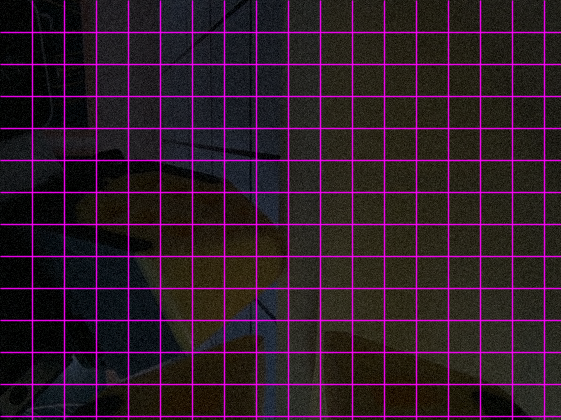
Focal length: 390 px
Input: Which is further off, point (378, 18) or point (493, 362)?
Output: Point (378, 18)
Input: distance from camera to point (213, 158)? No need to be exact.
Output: 356 mm
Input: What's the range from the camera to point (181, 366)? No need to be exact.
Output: 74 mm
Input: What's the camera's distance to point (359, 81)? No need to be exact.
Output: 151 mm
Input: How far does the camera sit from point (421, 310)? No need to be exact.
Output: 129 mm
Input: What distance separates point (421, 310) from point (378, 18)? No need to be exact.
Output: 102 mm
